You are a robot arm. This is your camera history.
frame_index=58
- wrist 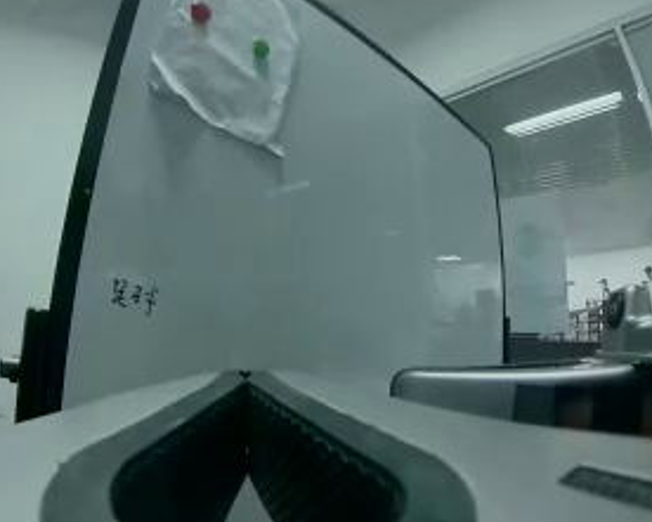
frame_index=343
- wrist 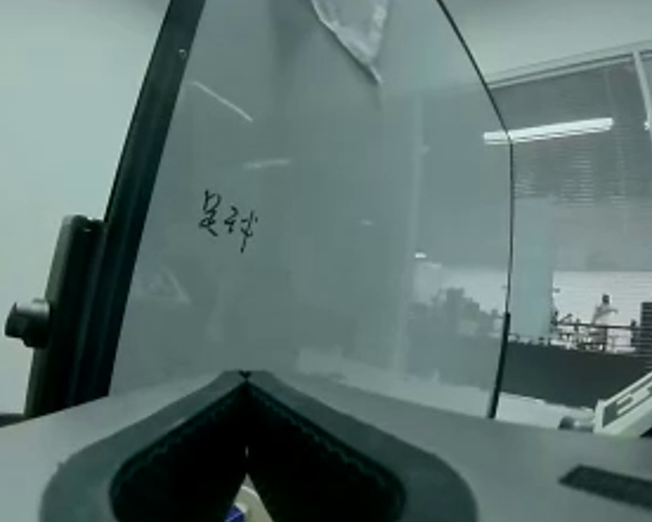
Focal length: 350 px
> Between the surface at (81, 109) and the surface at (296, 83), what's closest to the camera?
the surface at (296, 83)
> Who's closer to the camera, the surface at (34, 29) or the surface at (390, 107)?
the surface at (390, 107)
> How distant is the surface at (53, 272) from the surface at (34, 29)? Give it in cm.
222.9 cm
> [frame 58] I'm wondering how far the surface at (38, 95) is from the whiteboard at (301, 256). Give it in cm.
222.9 cm
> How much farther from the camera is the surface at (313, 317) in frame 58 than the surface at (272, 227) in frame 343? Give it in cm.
23.6 cm
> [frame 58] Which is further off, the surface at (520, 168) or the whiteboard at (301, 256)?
the surface at (520, 168)
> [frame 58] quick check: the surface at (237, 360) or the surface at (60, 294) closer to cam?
the surface at (60, 294)
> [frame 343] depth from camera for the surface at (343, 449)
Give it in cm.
7.2 cm
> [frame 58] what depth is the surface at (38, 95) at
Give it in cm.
155.6 cm
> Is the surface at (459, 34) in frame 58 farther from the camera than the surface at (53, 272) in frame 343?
yes
